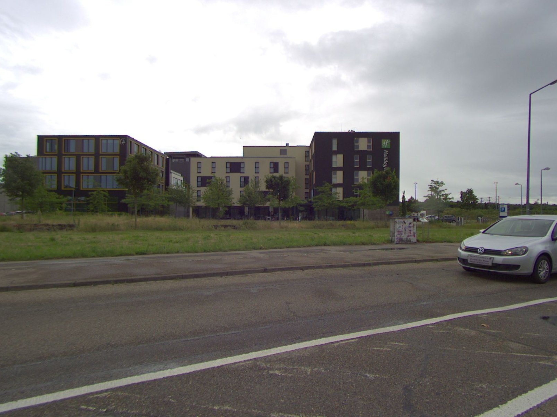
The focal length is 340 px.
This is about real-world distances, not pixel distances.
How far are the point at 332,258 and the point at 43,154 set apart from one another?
74.7m

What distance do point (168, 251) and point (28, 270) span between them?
12.7ft

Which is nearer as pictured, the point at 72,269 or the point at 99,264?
the point at 72,269

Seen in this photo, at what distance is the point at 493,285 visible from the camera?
6.92 meters

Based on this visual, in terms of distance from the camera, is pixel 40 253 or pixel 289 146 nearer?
pixel 40 253

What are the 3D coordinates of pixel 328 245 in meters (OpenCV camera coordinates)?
(1.79, 1.29, 12.40)

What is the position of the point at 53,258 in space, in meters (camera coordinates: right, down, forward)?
(-5.70, 1.22, 8.42)

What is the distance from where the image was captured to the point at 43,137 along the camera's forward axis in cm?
6552

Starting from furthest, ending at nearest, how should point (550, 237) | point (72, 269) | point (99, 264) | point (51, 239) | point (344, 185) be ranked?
point (344, 185)
point (51, 239)
point (550, 237)
point (99, 264)
point (72, 269)

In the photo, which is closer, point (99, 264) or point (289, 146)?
point (99, 264)

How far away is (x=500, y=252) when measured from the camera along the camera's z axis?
8.46m

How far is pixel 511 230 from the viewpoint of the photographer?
9014mm

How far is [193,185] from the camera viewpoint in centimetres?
6627

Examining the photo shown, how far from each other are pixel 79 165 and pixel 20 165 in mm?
36340

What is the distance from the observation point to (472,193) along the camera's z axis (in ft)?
195

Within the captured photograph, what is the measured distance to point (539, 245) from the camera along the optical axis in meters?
8.08

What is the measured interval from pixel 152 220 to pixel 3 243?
17.1 meters

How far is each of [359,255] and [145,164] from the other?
19059mm

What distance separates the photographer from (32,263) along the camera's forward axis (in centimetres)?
757

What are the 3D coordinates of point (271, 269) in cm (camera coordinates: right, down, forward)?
(-18, 135, 791)

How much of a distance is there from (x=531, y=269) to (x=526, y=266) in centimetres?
145

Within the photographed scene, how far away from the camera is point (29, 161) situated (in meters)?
32.0

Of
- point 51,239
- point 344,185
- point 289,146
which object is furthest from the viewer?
point 289,146
